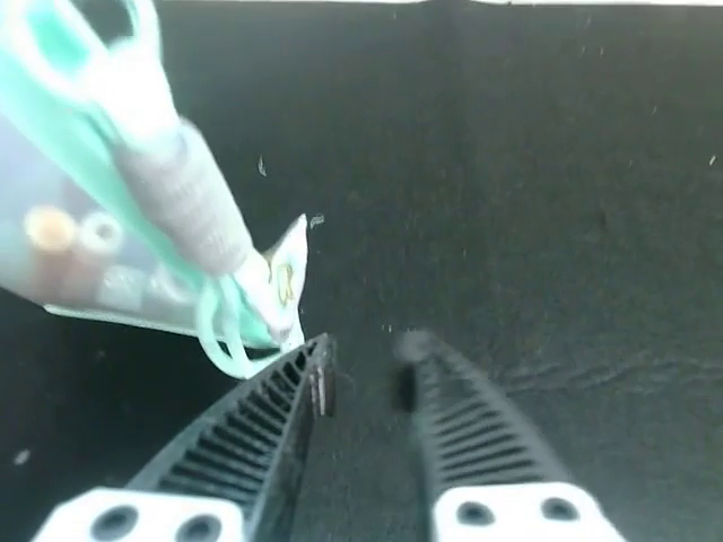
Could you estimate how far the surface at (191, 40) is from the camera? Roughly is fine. 0.37 m
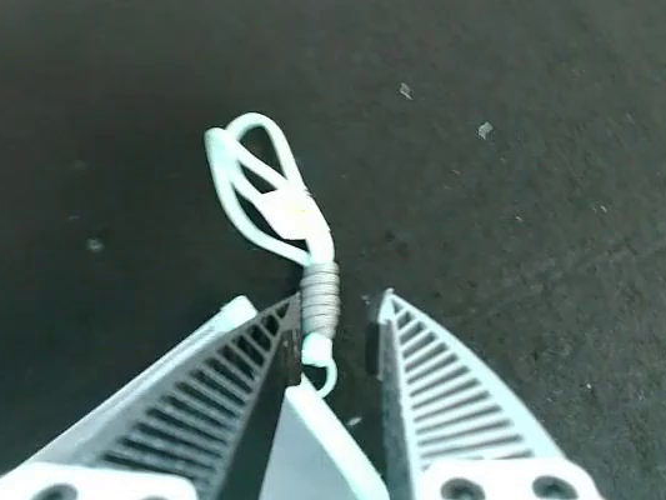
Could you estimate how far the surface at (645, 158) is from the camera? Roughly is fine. 0.28 m
